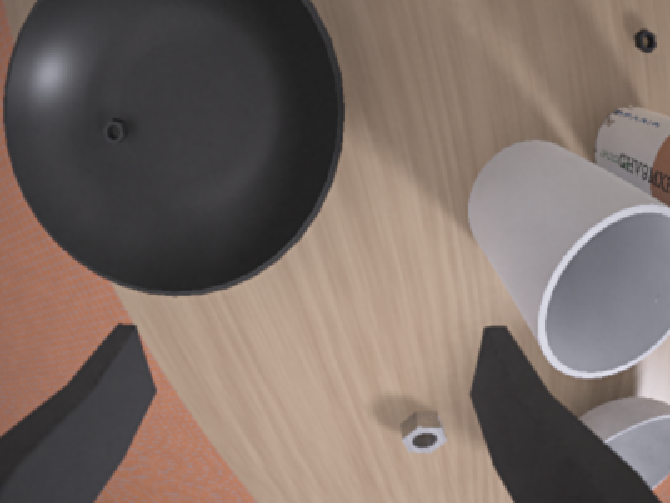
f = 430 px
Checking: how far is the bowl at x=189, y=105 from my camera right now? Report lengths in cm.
approximately 21.5 cm
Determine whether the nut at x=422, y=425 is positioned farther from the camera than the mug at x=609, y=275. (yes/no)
yes
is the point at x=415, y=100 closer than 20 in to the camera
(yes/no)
yes
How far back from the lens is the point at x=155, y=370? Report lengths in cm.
approximately 129.4 cm
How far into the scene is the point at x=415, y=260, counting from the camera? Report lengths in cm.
approximately 25.7 cm
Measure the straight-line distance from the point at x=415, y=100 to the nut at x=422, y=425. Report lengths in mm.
approximately 232 mm
